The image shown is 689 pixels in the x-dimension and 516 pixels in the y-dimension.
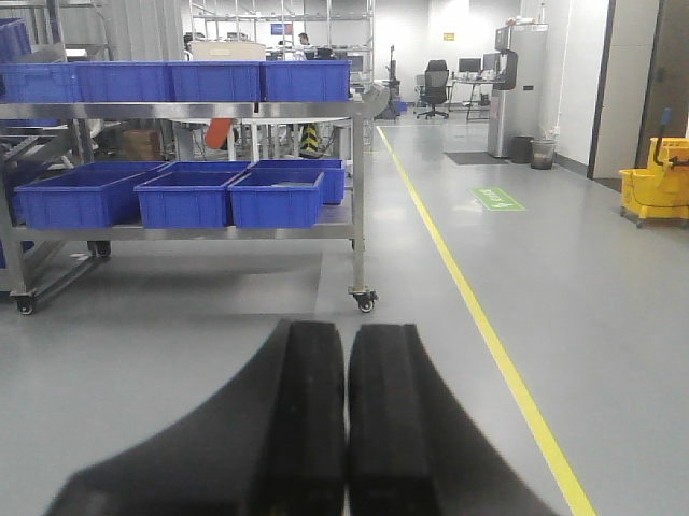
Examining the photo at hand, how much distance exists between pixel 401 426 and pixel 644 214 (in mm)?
3687

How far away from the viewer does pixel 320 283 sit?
98.19 inches

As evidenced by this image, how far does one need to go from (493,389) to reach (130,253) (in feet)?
6.904

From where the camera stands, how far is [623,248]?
288.7 cm

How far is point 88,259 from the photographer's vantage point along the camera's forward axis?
9.111 ft

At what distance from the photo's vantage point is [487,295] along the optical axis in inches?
92.03

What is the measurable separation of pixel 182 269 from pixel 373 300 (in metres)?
1.071

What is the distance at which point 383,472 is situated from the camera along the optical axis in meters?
0.067

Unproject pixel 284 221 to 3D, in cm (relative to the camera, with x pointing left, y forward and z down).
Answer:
(18.9, 201.1, -4.3)

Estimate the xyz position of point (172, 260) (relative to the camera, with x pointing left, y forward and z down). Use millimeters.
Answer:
(859, 2821, 146)

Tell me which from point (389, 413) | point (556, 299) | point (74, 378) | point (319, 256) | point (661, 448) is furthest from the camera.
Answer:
point (319, 256)

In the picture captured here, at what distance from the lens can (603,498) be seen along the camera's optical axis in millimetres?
1253

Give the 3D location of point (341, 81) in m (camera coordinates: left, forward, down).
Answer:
(-0.027, 1.984, -0.569)

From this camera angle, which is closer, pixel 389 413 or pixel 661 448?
pixel 389 413

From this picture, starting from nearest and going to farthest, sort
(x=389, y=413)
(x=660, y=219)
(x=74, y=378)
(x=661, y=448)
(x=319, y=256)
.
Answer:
(x=389, y=413) < (x=661, y=448) < (x=74, y=378) < (x=319, y=256) < (x=660, y=219)

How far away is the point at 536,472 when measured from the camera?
52.61 inches

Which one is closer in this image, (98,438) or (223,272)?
(98,438)

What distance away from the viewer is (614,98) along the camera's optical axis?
448.6 cm

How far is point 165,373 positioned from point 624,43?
14.606 feet

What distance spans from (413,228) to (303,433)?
10.635 ft

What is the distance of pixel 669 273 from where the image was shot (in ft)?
8.398

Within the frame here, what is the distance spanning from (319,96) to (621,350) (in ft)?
4.679

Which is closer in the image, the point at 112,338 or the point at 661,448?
the point at 661,448
